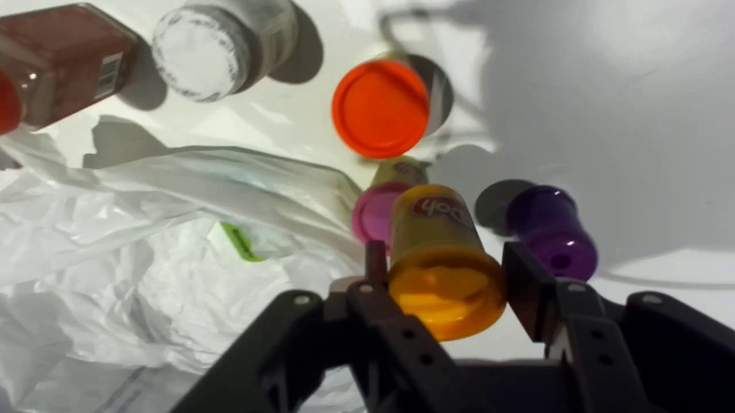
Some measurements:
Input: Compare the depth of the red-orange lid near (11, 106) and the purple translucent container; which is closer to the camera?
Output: the red-orange lid
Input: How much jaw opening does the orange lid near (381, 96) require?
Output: 5.0 centimeters
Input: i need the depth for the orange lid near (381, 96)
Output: 21.7 centimeters
